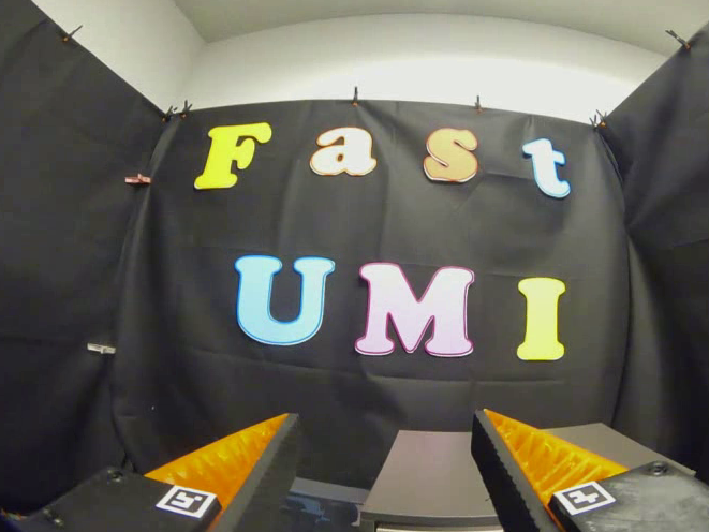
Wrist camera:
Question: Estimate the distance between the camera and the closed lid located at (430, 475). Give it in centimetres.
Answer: It's 33.2 centimetres away.

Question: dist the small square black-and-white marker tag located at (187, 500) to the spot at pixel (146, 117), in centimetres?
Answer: About 156.3 centimetres.

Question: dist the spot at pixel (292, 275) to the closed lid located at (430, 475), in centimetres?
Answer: About 81.3 centimetres.

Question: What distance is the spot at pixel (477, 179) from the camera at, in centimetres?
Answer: The depth is 109.9 centimetres.

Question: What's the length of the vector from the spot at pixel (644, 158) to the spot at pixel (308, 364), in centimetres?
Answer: It comes to 129.9 centimetres.

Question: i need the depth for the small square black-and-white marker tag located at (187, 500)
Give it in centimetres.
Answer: It's roughly 6.4 centimetres from the lens.

